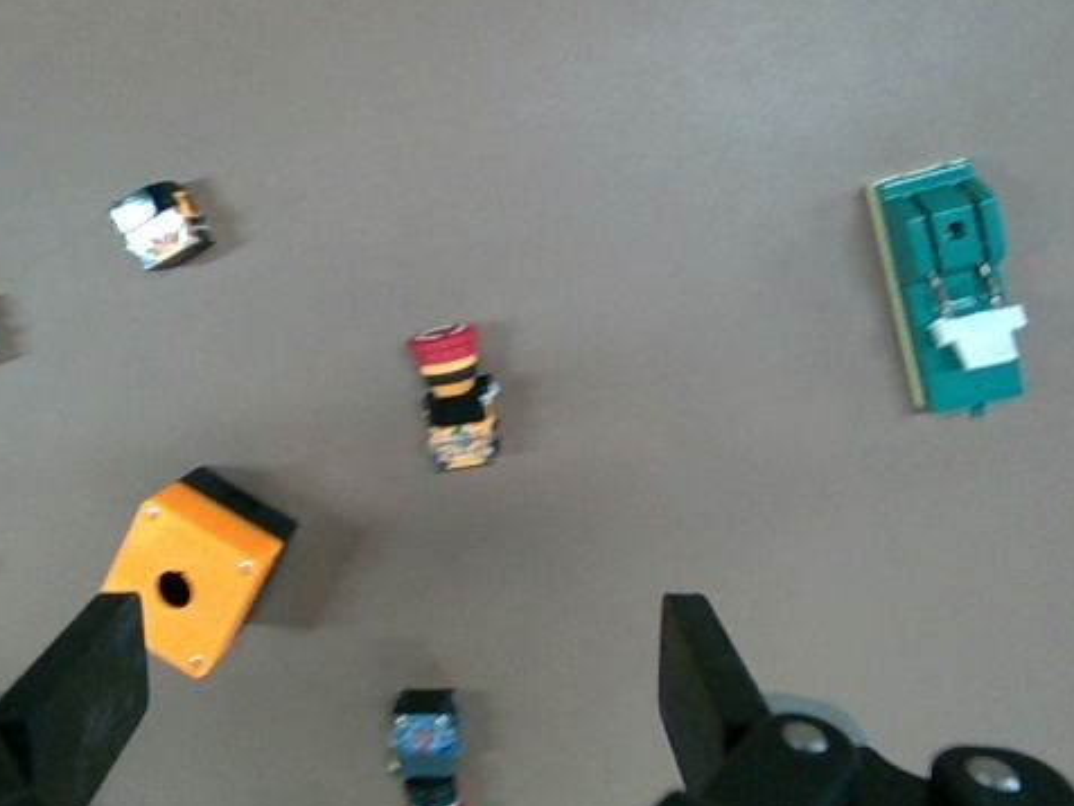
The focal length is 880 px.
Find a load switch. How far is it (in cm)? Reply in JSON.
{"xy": [948, 287], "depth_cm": 41.5}
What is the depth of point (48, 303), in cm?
52.4
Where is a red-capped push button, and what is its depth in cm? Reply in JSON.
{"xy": [429, 757], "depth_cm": 49.6}
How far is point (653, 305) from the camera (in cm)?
47.2
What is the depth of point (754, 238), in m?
0.460
